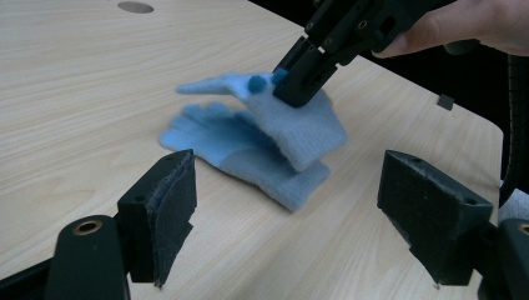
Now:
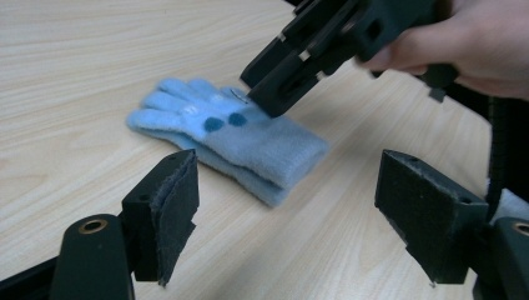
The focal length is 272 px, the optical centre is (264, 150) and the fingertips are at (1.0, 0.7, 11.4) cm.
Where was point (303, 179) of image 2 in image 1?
[320, 185]
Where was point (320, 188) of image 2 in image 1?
[336, 194]
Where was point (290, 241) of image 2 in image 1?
[311, 244]
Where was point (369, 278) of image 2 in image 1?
[388, 276]
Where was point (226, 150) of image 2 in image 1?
[249, 159]
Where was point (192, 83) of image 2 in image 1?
[209, 106]
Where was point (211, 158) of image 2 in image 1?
[235, 168]
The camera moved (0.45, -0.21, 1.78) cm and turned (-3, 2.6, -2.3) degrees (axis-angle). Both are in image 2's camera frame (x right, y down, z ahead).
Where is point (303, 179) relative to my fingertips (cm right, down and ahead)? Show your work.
In image 1: (320, 185)
Lens distortion: small
Without the rotation = (320, 185) rotated by (3, -2.6, 2.3) degrees = (306, 172)
Shift in y = 172 - 179 = -7 px, too small to triangulate
Depth ≈ 20.4 cm
Right of the camera = (x - centre x) * depth / focal length = (303 - 264) * 20.4 / 272 = 2.9 cm
Down from the camera = (y - centre y) * depth / focal length = (179 - 150) * 20.4 / 272 = 2.2 cm
Offset = (right, down, depth) - fingertips = (2.9, 2.2, 20.4) - (1.0, 0.7, 11.4) = (1.9, 1.5, 9.0) cm
Would closing now pinch that exact spot? no
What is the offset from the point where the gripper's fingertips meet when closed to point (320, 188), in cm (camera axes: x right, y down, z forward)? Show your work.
In image 1: (336, 194)
Lens distortion: small
Without the rotation = (336, 194) rotated by (3, -2.6, 2.3) degrees = (321, 182)
Shift in y = 182 - 188 = -6 px, too small to triangulate
Depth ≈ 20.3 cm
Right of the camera = (x - centre x) * depth / focal length = (320 - 264) * 20.3 / 272 = 4.2 cm
Down from the camera = (y - centre y) * depth / focal length = (188 - 150) * 20.3 / 272 = 2.8 cm
Offset = (right, down, depth) - fingertips = (4.2, 2.8, 20.3) - (1.0, 0.7, 11.4) = (3.2, 2.1, 8.9) cm
Would closing now pinch that exact spot? no
